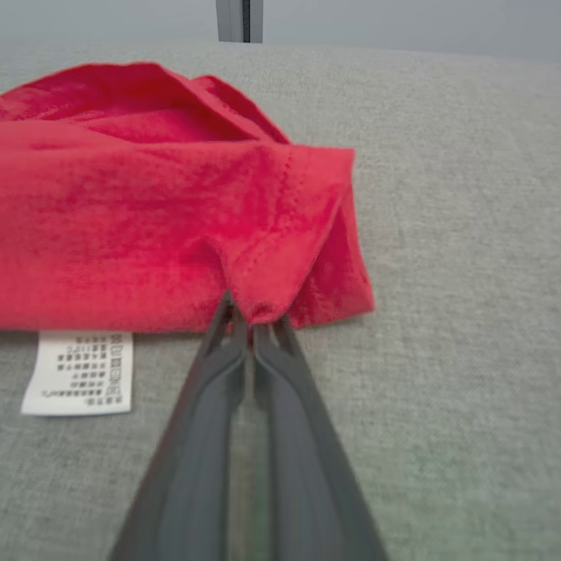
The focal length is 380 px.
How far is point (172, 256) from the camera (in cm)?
10.7
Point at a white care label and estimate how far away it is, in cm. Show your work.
Location: (80, 372)
Edge pixels: (32, 374), (133, 374)
Size in the image = 133 - 32 = 101 px
Actual size ~ 2.7 cm
Depth = focal length * actual size / size in the image = 380 * 2.7 / 101 = 10.2 cm
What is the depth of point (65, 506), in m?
0.084
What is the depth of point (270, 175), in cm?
10.1
